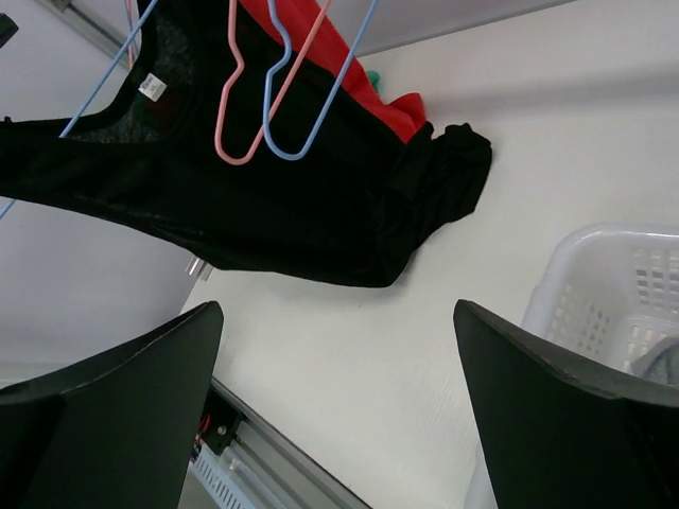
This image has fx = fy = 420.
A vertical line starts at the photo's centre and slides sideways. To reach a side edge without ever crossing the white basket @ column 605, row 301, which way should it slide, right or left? left
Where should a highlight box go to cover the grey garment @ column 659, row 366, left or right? right
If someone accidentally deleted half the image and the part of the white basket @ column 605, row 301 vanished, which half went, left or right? right
